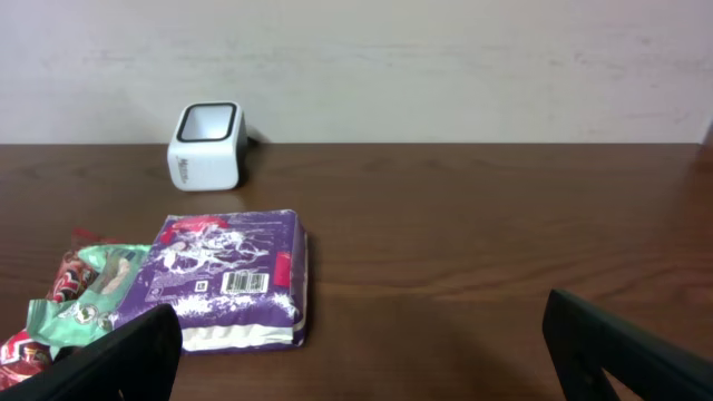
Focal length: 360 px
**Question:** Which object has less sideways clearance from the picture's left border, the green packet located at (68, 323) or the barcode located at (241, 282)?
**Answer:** The green packet

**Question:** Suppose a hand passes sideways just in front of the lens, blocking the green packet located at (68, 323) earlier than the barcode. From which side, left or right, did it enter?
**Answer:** Left

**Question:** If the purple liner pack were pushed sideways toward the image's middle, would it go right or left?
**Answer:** Right

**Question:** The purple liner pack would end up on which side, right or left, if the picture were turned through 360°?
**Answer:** Left

